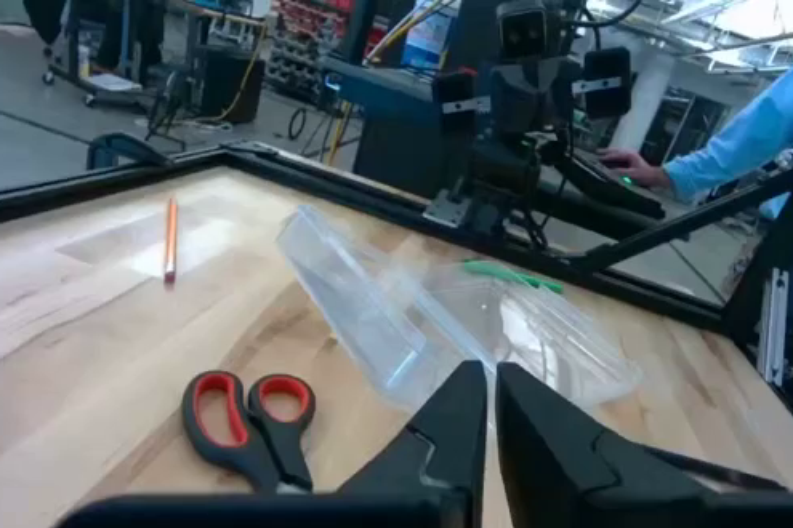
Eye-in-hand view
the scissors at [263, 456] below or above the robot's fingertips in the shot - below
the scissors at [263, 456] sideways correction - 10.3 cm to the left
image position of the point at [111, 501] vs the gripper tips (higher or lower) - lower
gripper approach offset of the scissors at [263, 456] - 12.5 cm
